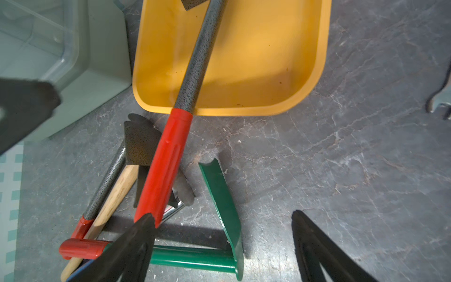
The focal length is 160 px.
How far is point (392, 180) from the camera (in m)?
0.167
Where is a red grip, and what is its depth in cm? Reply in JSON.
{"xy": [154, 199], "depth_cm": 14.9}
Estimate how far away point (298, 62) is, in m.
0.214
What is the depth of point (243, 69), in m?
0.245
